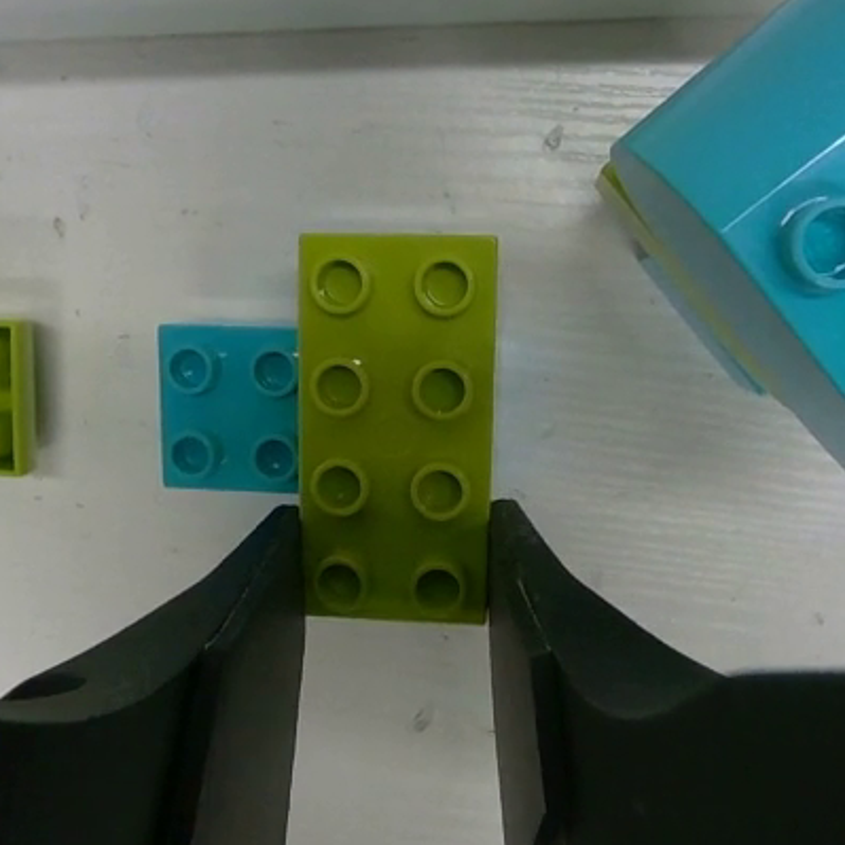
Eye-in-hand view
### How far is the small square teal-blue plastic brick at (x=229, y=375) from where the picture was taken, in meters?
I'd say 0.155 m.

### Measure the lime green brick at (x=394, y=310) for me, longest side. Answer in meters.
It's 0.061 m long.

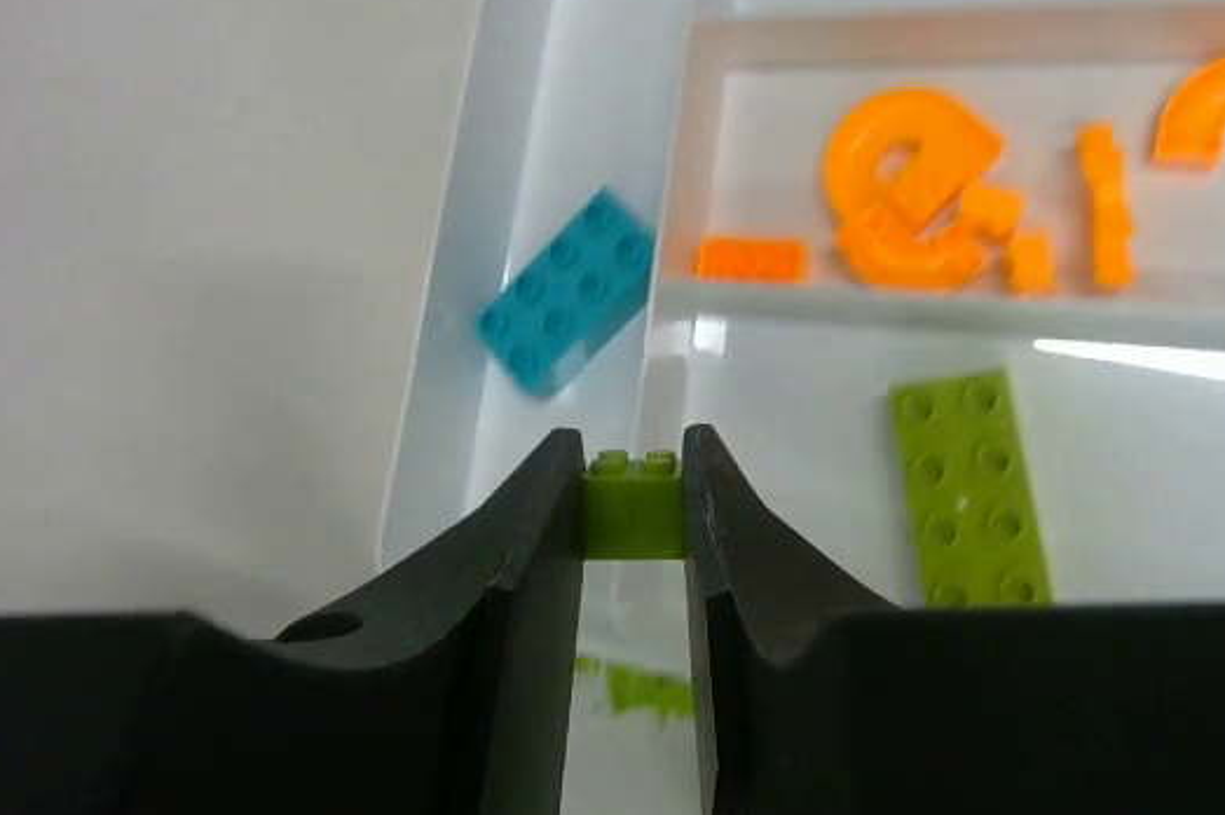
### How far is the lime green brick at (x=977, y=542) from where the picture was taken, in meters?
I'd say 0.233 m.

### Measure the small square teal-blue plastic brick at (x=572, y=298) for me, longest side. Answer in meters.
It's 0.062 m long.

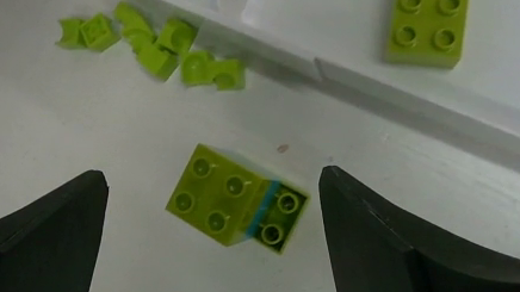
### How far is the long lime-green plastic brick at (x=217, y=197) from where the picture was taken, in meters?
I'd say 0.191 m.

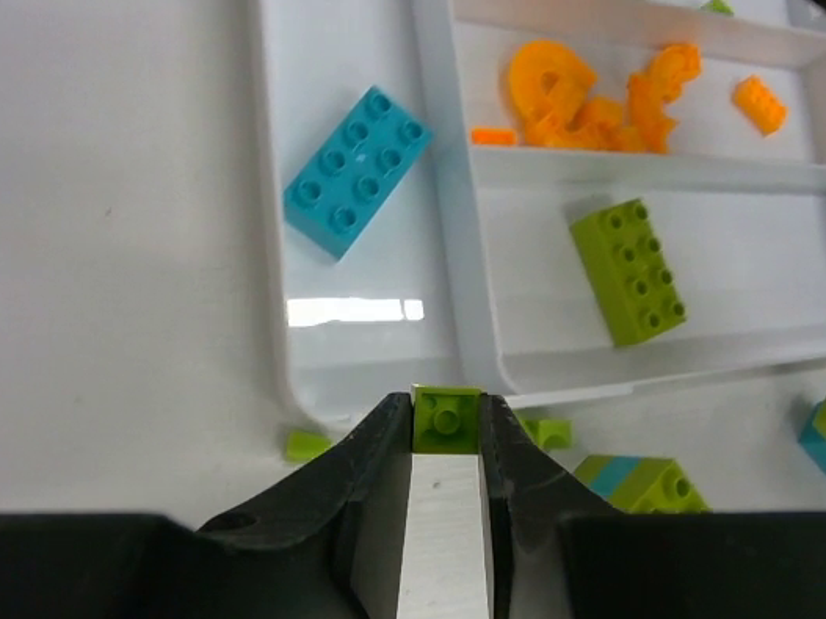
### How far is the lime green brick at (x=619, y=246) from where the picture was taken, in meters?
I'd say 0.277 m.

